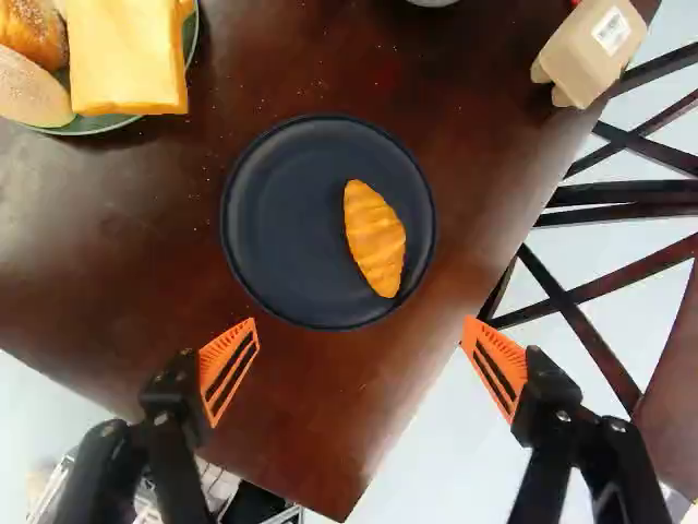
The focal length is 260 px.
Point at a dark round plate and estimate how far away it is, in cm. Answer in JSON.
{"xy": [280, 297], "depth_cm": 31.6}
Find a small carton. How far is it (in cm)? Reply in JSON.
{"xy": [589, 49], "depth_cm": 29.6}
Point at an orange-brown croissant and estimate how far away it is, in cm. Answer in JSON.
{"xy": [375, 237], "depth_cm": 29.0}
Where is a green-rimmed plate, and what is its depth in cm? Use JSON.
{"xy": [121, 123], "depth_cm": 27.1}
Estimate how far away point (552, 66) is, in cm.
32.0
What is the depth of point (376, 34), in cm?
32.3
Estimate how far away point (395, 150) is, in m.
0.32
